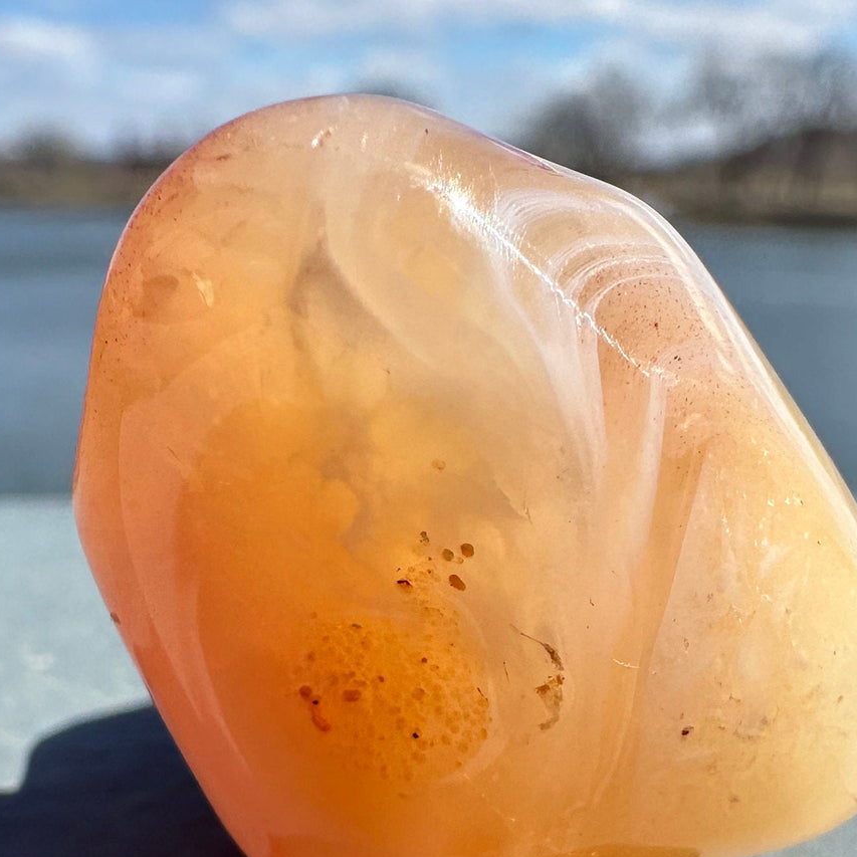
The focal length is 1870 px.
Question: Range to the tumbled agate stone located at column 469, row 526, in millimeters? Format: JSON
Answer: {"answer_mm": 59}

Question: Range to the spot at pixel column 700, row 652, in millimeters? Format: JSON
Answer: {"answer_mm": 60}

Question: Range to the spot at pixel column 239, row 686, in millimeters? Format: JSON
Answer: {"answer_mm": 60}

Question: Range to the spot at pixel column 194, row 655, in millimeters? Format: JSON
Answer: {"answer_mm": 61}

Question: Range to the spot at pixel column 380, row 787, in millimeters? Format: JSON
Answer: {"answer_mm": 60}

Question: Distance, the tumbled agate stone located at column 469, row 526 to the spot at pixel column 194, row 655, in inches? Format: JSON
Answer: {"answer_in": 0.4}

